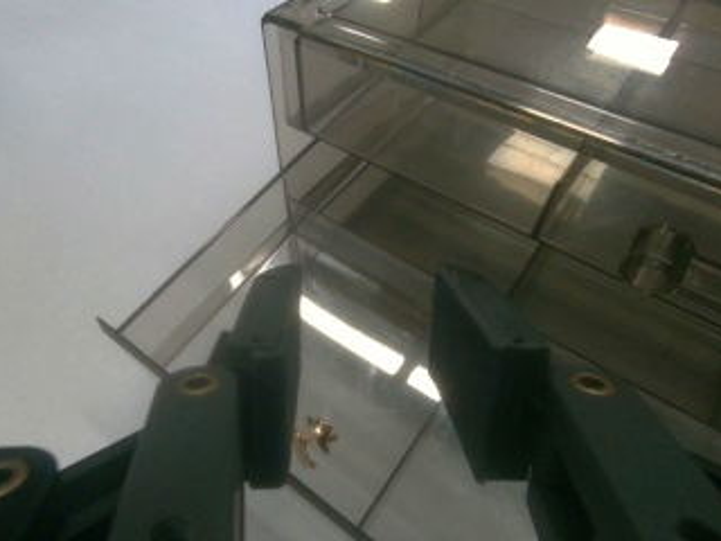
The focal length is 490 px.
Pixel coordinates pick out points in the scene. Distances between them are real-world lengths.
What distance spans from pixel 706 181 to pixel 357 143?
81 mm

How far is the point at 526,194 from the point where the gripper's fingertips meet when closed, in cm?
4.5

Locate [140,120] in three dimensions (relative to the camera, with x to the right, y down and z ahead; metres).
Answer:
(-0.124, -0.084, 0.266)

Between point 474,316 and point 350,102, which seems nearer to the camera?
point 474,316

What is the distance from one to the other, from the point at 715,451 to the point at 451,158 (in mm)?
135

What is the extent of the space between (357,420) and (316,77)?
11.0 cm

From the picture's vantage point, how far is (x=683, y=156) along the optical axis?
0.092 m

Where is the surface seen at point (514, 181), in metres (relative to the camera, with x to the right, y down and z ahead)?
(0.036, -0.021, 0.117)

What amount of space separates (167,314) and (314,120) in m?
0.102

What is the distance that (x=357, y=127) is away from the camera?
13.5 cm

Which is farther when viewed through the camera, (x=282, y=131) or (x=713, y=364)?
(x=713, y=364)

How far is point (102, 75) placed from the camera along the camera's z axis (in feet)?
0.959

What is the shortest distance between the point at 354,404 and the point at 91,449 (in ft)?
0.298

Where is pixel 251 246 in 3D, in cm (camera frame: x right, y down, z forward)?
(-4.9, -1.0, 21.3)

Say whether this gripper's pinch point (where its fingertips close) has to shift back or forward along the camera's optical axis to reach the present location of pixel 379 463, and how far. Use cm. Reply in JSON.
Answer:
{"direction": "forward", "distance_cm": 4.7}

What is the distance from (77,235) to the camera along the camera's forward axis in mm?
215

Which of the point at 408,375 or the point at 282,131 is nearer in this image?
the point at 282,131

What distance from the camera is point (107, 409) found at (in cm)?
16.7

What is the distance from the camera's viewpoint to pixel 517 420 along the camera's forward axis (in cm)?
7.4

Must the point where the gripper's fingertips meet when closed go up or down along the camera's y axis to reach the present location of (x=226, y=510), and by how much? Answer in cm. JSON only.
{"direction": "down", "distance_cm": 1.7}

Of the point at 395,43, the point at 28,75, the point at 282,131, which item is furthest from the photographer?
the point at 28,75

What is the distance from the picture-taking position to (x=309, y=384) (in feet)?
0.574

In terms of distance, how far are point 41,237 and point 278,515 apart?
16.4 cm

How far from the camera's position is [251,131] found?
0.262 metres

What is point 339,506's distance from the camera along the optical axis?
152mm

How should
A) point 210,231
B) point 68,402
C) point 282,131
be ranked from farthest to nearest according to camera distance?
1. point 210,231
2. point 68,402
3. point 282,131

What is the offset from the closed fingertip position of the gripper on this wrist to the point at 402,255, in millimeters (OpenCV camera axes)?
(17, -13, 98)
